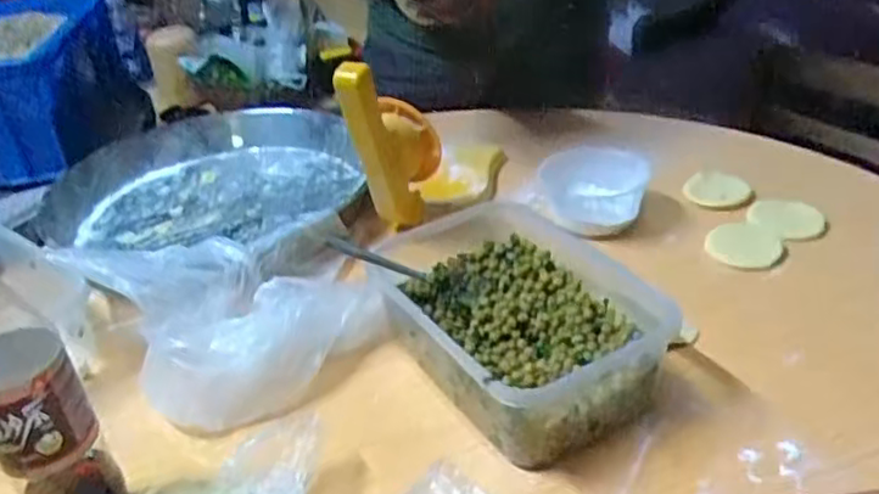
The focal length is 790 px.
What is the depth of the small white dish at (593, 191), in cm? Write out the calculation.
Edges: (535, 178), (650, 178)
True size ≈ 12.1 cm
Apparent size = 650 − 535 = 115 px
Depth = focal length × true size ÷ apparent size = 790 × 12.1 ÷ 115 = 83.1 cm
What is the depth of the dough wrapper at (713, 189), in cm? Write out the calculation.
Edges: (684, 182), (751, 199)
True size ≈ 7.4 cm
Apparent size = √((751 − 684)² + (199 − 182)²) = 69 px
Depth = focal length × true size ÷ apparent size = 790 × 7.4 ÷ 69 = 84.7 cm
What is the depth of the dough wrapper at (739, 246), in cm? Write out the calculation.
Edges: (705, 236), (783, 256)
True size ≈ 7.8 cm
Apparent size = √((783 − 705)² + (256 − 236)²) = 81 px
Depth = focal length × true size ÷ apparent size = 790 × 7.8 ÷ 81 = 76.1 cm
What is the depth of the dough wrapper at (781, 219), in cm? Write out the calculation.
Edges: (746, 216), (827, 223)
True size ≈ 8.2 cm
Apparent size = √((827 − 746)² + (223 − 216)²) = 81 px
Depth = focal length × true size ÷ apparent size = 790 × 8.2 ÷ 81 = 80.0 cm
